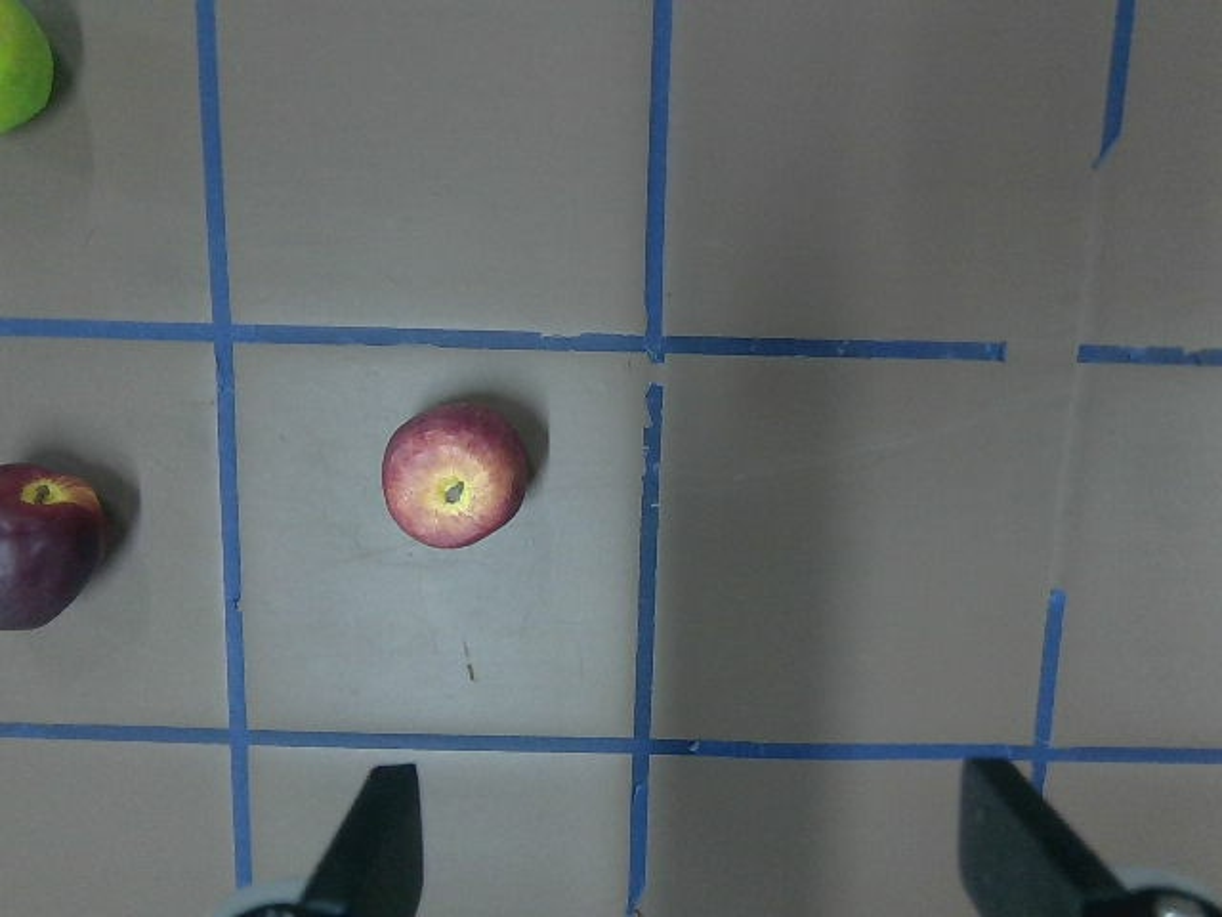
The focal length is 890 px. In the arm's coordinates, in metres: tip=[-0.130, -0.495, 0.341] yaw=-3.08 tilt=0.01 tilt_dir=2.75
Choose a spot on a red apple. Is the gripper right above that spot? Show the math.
Red apple: at (455, 469)
Going straight down, the gripper lands at: (635, 490)
Gap right in the image ≈ -0.091 m
Gap up in the image ≈ 0.023 m
Image right, in the arm's axes = (cos(yaw), sin(yaw)) = (cos(-3.08), sin(-3.08)) = (-0.998, -0.062)
Image up, in the arm's axes = (-sin(yaw), cos(yaw)) = (0.062, -0.998)
Move = gap right · image right + gap up · image up = -0.091 · (-0.998, -0.062) + 0.023 · (0.062, -0.998) = (0.092, -0.017) m
Target = tip + move = (-0.130, -0.495) + (0.092, -0.017) = (-0.038, -0.512) m
Distance to move = √(0.092² + (-0.017)²) = 0.094 m
Lined up (within 0.02 m)? 0.094 ≥ 0.02, so no
